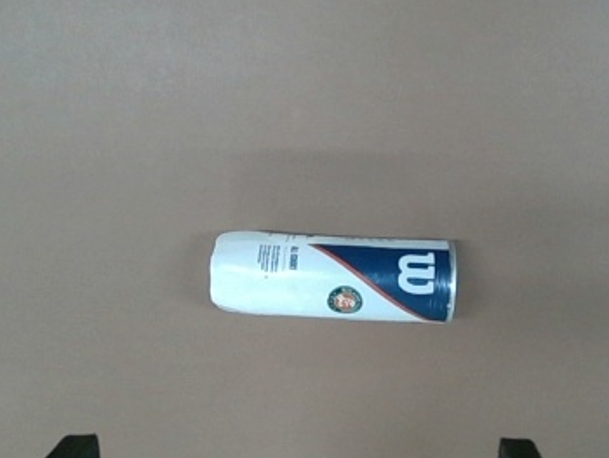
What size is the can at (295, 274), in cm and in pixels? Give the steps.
Physical size ~ 21.0 cm
Edge pixels: (210, 271), (455, 282)
Size in pixels = sqrt((455 - 210)**2 + (282 - 271)**2) = 245 px
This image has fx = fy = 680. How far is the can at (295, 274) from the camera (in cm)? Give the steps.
Depth = focal length * physical size / size in pixels = 680 * 21.0 / 245 = 58.3 cm
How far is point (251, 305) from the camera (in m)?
0.584
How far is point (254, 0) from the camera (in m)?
0.606
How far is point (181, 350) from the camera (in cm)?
66.4
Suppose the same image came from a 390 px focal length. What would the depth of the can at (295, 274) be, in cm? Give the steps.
Depth = focal length * physical size / size in pixels = 390 * 21.0 / 245 = 33.4 cm
